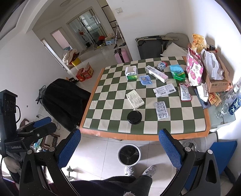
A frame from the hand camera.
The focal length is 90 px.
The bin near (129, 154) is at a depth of 103 cm.
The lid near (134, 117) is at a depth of 54 cm.
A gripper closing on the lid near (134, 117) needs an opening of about 9 cm.
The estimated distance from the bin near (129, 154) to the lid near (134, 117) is 75 cm.
